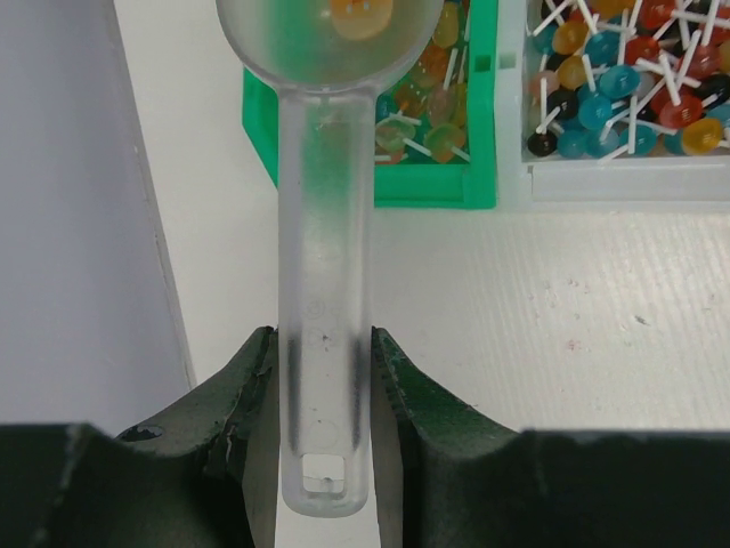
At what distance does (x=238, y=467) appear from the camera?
7.5 centimetres

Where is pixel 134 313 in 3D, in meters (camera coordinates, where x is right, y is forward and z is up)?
(-0.188, 0.391, -0.032)

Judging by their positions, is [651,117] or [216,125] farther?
[216,125]

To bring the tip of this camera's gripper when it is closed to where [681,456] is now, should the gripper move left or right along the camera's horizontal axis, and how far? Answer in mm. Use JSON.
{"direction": "right", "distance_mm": 31}

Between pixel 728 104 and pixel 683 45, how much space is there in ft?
0.109

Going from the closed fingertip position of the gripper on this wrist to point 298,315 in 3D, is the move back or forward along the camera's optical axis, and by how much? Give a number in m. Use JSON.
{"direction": "back", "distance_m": 0.021}

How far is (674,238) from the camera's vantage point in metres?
0.257

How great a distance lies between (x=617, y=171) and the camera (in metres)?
0.227

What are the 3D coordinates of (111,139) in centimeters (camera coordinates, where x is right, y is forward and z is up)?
(-21.7, 40.9, 11.5)

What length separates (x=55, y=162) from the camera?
0.355 m

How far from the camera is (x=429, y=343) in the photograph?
306 millimetres

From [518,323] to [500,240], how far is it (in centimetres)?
4.9

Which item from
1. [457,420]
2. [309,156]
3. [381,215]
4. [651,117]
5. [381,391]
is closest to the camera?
[457,420]

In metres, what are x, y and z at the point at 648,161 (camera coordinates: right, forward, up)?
(0.123, 0.222, 0.049)

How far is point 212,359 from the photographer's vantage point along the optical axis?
372mm

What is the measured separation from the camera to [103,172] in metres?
0.395

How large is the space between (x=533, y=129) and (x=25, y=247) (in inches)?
12.84

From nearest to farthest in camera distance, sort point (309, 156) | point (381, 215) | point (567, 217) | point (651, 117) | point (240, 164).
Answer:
point (309, 156)
point (651, 117)
point (567, 217)
point (381, 215)
point (240, 164)

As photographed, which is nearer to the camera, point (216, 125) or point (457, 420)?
point (457, 420)

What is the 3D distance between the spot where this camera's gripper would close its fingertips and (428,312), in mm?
165

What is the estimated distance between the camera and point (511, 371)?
0.949 feet

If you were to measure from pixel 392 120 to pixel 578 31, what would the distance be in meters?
0.102

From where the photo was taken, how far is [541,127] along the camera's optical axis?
25.3 centimetres

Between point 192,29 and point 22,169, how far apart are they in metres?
0.163

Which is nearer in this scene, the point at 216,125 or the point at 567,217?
the point at 567,217

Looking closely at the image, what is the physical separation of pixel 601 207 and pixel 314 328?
0.196 metres

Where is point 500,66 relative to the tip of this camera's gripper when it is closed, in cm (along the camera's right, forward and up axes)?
(6.7, 6.2, 10.7)
